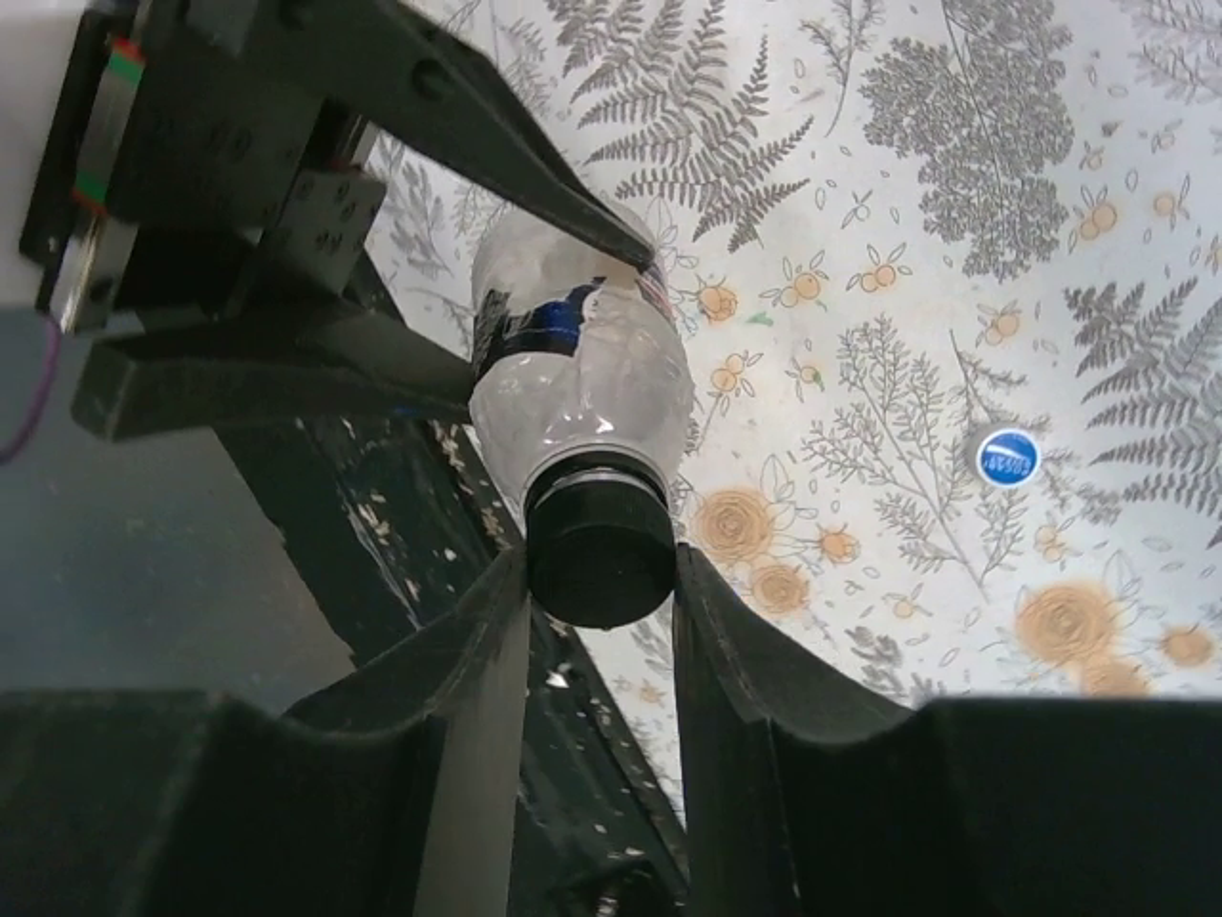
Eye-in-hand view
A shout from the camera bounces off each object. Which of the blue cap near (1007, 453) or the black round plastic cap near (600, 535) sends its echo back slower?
the blue cap
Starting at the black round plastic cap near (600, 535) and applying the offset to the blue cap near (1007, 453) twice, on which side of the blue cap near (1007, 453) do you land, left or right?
right
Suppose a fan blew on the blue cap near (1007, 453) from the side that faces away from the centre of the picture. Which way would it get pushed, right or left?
left
